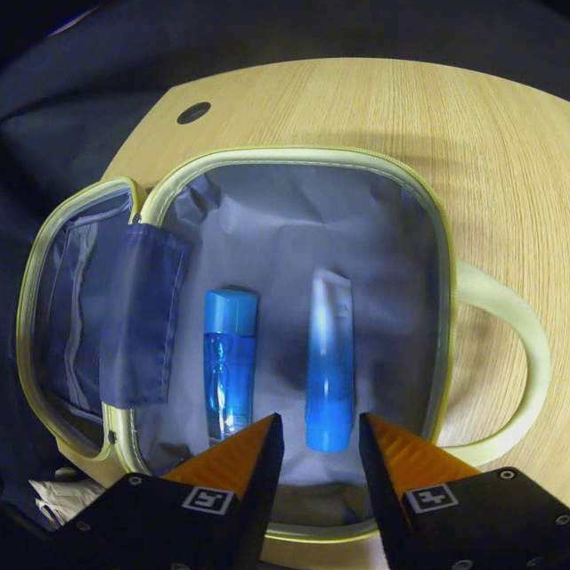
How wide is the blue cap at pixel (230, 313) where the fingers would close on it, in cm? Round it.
4 centimetres
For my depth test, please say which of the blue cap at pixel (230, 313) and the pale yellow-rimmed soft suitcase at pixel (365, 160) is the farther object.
the blue cap
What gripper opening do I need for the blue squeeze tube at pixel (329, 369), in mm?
30 millimetres
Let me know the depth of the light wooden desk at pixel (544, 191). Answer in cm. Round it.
19 centimetres
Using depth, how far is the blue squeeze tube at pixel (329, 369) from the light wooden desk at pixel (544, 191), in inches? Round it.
11 inches
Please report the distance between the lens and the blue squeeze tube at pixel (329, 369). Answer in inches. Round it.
7 inches
